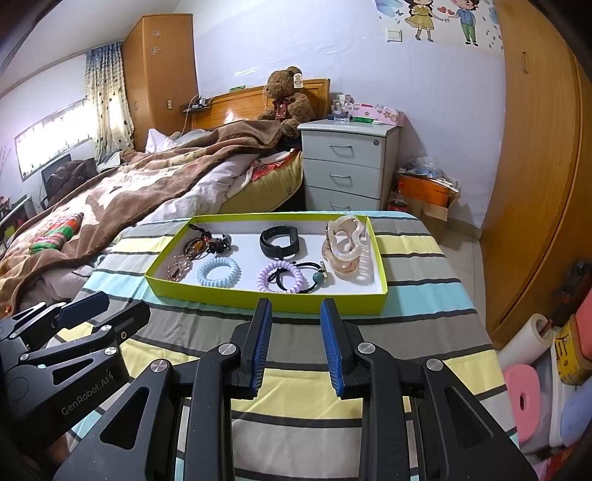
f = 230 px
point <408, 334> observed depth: 7.4 inches.
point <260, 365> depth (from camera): 3.0 inches.
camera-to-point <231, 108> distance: 60.0 inches.
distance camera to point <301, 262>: 11.1 inches.
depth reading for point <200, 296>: 8.9 inches.
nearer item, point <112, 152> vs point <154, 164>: Point <154, 164>.
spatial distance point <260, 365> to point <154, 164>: 57.1 inches.
